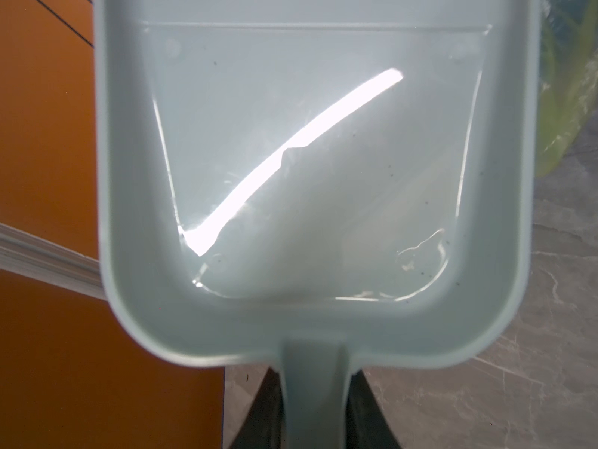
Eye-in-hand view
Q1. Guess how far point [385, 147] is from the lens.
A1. Approximately 9 cm.

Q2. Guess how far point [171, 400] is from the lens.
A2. Approximately 50 cm.

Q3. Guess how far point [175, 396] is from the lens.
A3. Approximately 51 cm.

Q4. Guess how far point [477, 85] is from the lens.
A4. Approximately 8 cm.

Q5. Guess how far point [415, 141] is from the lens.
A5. Approximately 8 cm.

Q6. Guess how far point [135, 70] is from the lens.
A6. Approximately 8 cm.

